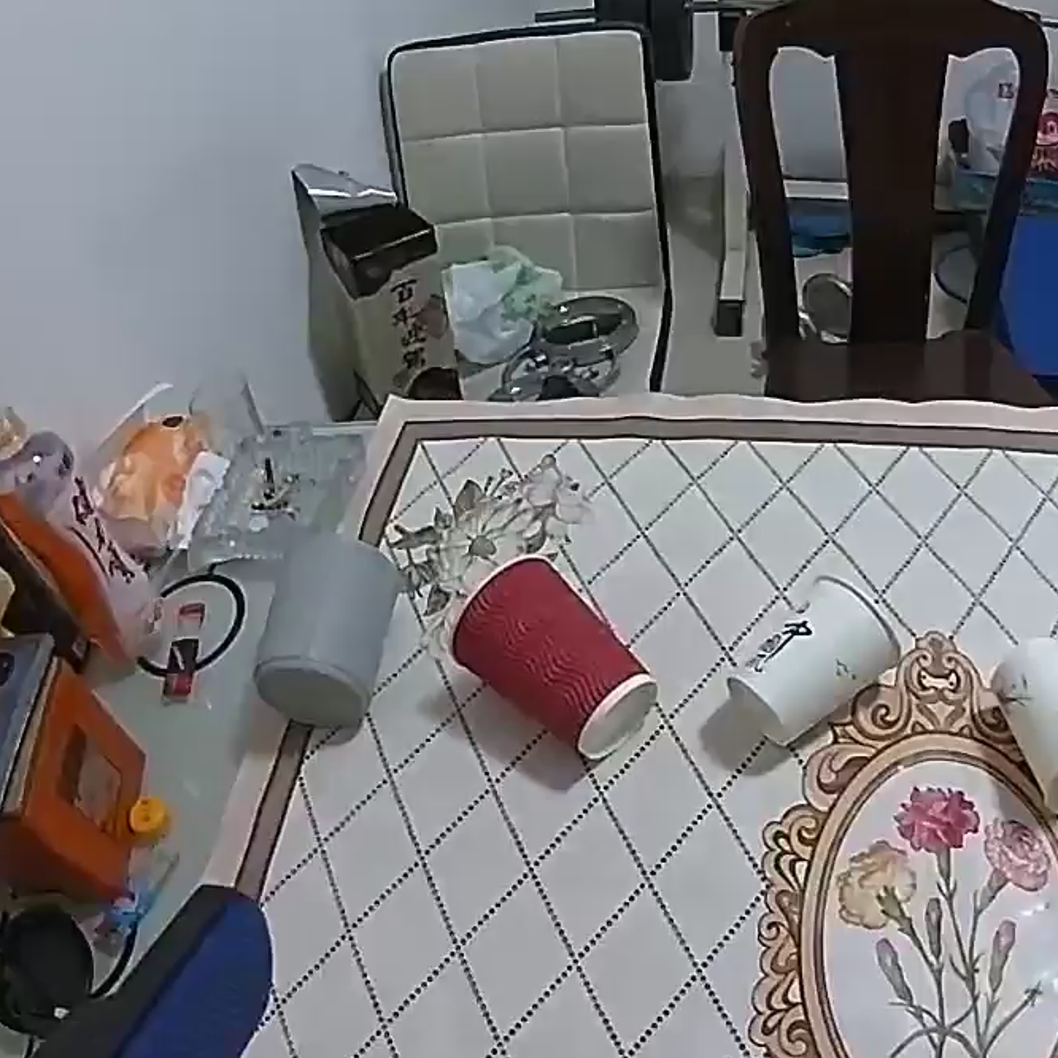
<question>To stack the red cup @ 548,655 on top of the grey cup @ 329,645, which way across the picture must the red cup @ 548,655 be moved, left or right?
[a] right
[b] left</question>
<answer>b</answer>
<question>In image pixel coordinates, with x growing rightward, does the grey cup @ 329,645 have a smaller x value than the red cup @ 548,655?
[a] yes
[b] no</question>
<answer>a</answer>
